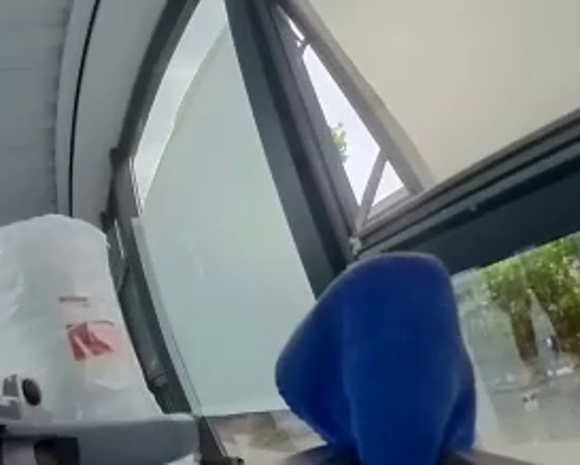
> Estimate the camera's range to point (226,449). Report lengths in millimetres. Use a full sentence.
The depth of point (226,449) is 1772 mm.
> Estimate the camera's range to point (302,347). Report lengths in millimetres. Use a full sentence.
The depth of point (302,347) is 109 mm.
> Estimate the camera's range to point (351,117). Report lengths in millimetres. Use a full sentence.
The depth of point (351,117) is 813 mm.
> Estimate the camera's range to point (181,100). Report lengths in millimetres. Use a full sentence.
The depth of point (181,100) is 1385 mm.
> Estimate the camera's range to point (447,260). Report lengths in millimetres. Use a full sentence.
The depth of point (447,260) is 438 mm.
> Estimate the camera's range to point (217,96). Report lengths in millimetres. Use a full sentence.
The depth of point (217,96) is 1125 mm.
